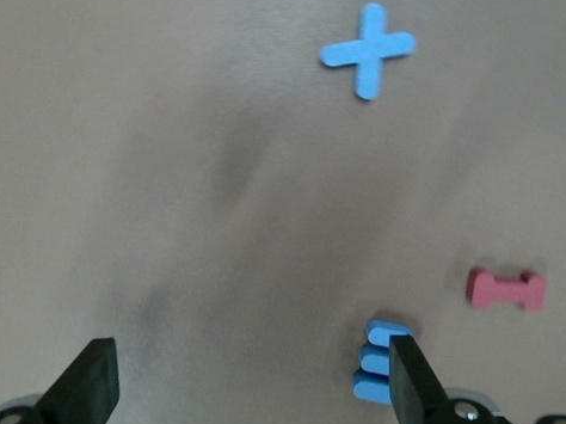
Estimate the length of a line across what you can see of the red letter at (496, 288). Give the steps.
True span ≈ 3.4 cm
Opposite edges: (466, 287), (546, 292)
Apparent span = √((546 - 466)² + (292 - 287)²) = 80 px
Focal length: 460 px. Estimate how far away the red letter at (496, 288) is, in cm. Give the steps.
Distance = focal length · true span / apparent span = 460 · 3.4 / 80 = 19.6 cm
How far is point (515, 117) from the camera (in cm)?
19.6
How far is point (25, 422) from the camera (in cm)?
10.2
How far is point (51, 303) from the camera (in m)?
0.21
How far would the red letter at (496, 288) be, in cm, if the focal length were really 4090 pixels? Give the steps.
Distance = focal length · true span / apparent span = 4090 · 3.4 / 80 = 173.8 cm
